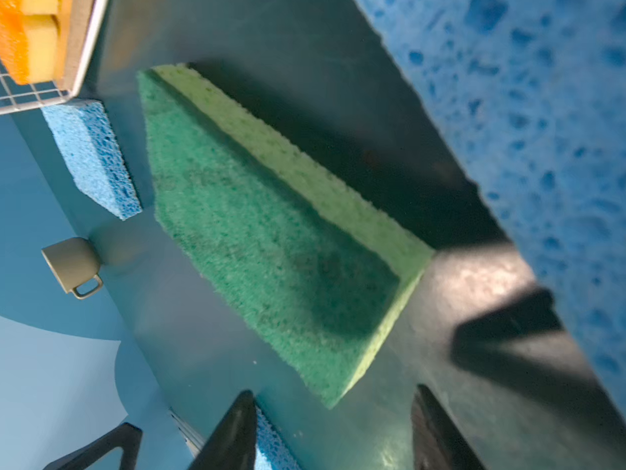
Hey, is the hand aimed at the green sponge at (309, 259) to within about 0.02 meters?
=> no
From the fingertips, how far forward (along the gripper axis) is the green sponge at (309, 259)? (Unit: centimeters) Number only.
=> 1.6
